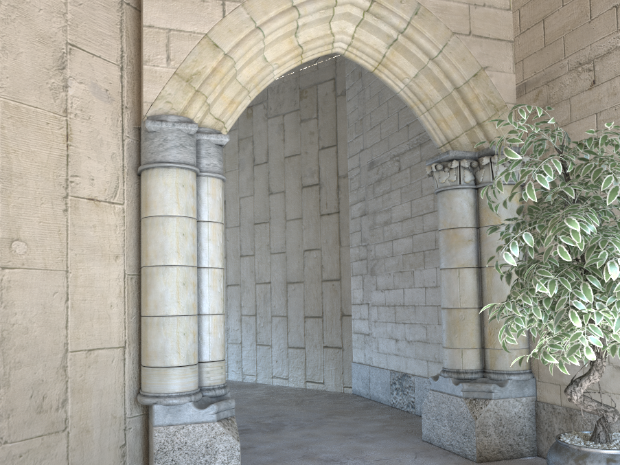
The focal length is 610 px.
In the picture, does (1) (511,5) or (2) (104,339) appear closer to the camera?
(2) (104,339)

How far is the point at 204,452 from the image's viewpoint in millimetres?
2741

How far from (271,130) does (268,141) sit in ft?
0.43

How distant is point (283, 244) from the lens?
6.54 m

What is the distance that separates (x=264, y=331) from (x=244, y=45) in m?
4.08

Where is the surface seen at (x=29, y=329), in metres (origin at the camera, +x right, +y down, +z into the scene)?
(-1.13, 0.39, 2.41)

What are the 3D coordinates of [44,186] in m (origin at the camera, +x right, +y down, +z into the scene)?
(-1.11, -0.19, 2.54)

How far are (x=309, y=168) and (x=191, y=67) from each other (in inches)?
134

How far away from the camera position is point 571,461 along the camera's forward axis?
222 cm

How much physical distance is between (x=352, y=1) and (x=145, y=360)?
2168mm

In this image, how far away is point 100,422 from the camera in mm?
2683

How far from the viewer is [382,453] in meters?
3.44

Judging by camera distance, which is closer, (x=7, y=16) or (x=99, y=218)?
(x=7, y=16)

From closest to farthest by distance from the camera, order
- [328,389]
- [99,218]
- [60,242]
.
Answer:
[60,242]
[99,218]
[328,389]

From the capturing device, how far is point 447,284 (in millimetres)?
3556

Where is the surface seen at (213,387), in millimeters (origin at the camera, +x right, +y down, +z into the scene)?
(-472, 762, 2949)

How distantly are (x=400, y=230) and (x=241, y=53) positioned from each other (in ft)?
7.58

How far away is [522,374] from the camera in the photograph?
3.34 m

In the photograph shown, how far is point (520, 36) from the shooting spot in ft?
11.9

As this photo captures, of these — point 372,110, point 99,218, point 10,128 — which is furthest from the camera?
point 372,110

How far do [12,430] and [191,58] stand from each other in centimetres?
185

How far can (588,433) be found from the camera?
2.45m

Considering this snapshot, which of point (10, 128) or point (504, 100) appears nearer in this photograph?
point (10, 128)
